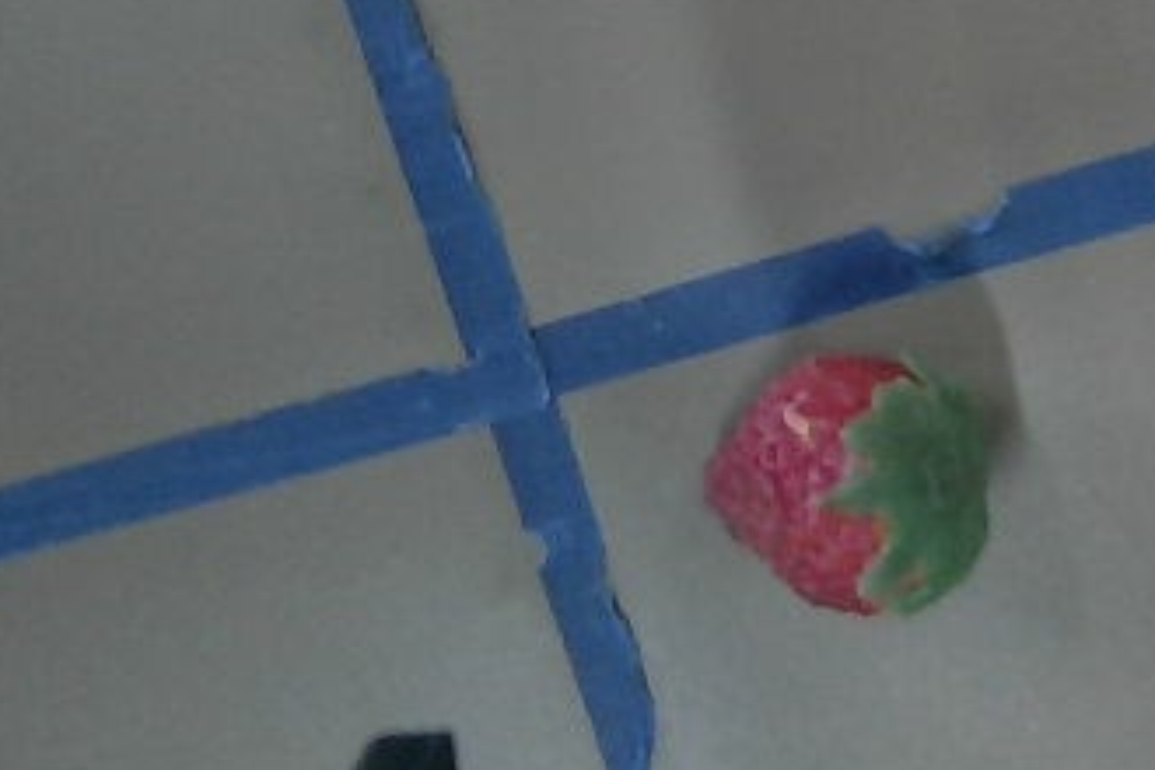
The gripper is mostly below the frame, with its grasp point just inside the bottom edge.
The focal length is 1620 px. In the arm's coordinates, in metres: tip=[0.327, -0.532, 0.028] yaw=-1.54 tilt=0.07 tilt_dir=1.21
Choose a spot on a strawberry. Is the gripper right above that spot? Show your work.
Strawberry: at (852, 477)
Spot straight below the gripper: (941, 569)
Offset right in the picture ≈ -0.010 m
Offset up in the picture ≈ 0.021 m
Picture right, in the arm's axes = (cos(yaw), sin(yaw)) = (cos(-1.54), sin(-1.54)) = (0.031, -1.000)
Picture up, in the arm's axes = (-sin(yaw), cos(yaw)) = (1.000, 0.031)
Move = offset right · picture right + offset up · picture up = -0.010 · (0.031, -1.000) + 0.021 · (1.000, 0.031) = (0.021, 0.011) m
New position = tip + move = (0.327, -0.532) + (0.021, 0.011) = (0.348, -0.521) m
Distance to move = √(0.021² + 0.011²) = 0.024 m
Lined up (within 0.02 m)? 0.024 ≥ 0.02, so no
